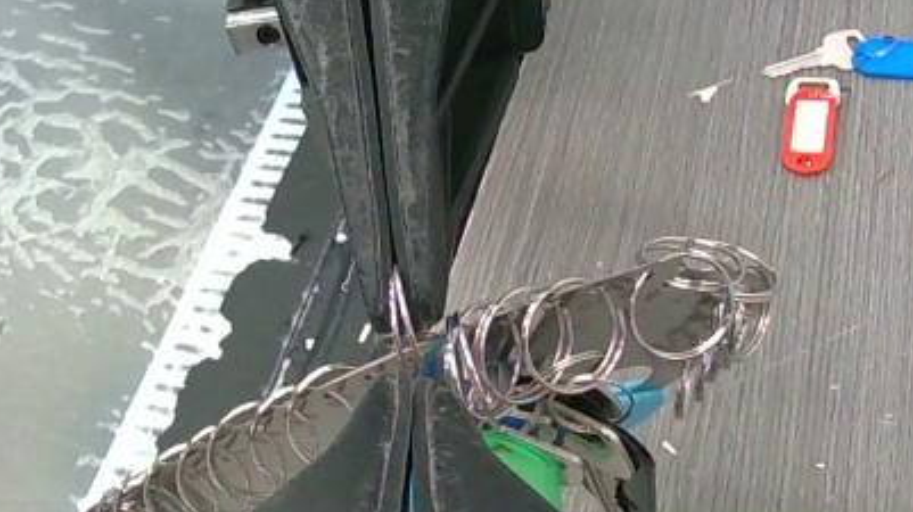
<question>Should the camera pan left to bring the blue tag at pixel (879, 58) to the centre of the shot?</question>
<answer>No.</answer>
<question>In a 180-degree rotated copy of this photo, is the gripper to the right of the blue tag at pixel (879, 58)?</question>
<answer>Yes.</answer>
